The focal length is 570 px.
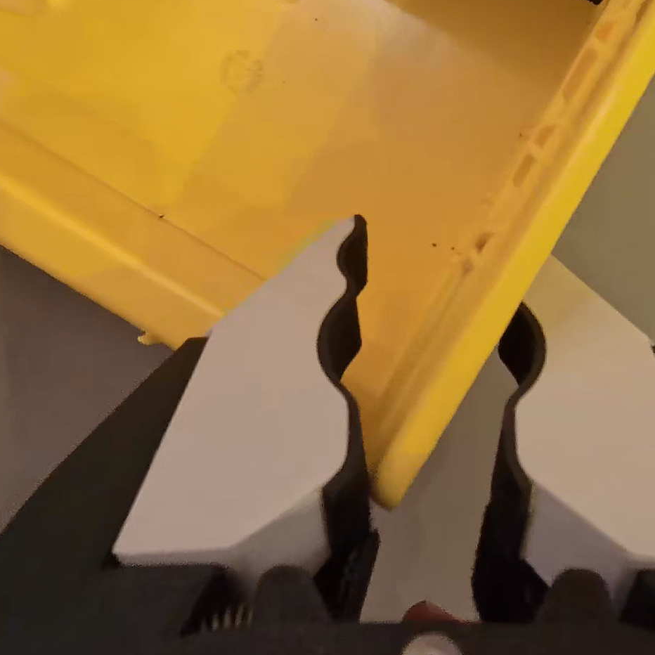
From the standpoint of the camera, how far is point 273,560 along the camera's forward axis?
7.0cm

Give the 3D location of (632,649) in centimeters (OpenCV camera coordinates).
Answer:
(2.8, 2.9, 4.9)

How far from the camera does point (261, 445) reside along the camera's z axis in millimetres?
79

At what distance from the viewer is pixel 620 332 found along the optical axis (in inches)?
3.47

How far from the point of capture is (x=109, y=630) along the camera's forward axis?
0.06 m

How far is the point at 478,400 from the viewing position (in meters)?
0.18

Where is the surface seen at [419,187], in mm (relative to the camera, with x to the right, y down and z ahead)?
(31, -45, 175)

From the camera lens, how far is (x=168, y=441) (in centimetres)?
8.2

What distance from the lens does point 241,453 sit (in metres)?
0.08

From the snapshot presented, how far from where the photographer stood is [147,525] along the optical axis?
7.2 cm

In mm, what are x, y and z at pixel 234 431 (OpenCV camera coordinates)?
(-11, 14, 82)

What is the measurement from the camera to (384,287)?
179 mm
